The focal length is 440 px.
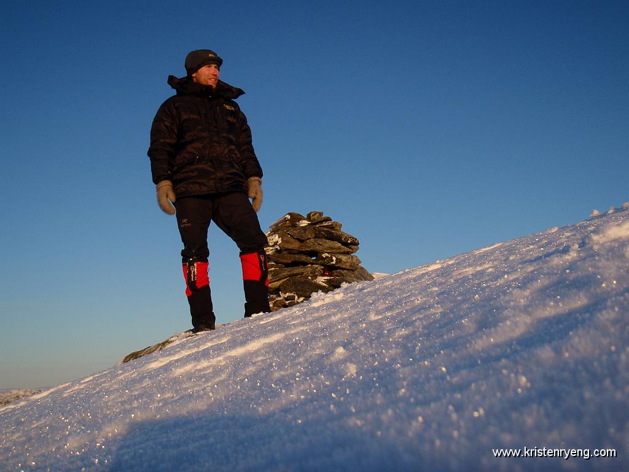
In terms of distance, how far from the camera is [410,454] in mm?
732

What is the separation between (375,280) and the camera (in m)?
3.35

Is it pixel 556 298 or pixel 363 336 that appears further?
pixel 363 336

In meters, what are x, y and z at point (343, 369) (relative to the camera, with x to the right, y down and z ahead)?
(0.09, 0.40, 1.34)

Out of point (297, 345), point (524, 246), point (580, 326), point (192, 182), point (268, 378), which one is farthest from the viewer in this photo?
point (192, 182)

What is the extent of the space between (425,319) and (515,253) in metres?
0.96

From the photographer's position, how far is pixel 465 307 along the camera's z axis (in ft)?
4.91

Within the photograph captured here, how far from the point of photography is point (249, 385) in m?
1.50

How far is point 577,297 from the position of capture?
46.1 inches

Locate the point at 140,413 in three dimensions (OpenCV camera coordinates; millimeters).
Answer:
(-614, 627, 1568)

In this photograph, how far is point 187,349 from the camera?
9.05ft

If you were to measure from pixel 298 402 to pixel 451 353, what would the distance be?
0.42 meters

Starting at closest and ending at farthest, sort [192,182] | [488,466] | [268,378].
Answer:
[488,466] → [268,378] → [192,182]

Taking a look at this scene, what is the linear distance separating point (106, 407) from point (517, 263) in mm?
1844

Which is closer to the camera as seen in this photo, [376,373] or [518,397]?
[518,397]

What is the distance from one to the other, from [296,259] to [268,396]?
29.4 ft

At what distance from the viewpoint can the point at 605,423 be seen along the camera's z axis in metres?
0.66

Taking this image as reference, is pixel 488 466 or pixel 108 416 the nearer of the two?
pixel 488 466

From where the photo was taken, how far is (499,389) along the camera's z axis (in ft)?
2.74

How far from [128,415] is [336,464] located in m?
1.11

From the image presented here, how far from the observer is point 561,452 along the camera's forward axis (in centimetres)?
66

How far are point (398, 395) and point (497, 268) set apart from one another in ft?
4.11

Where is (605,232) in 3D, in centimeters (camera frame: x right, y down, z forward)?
(113, -1, 171)
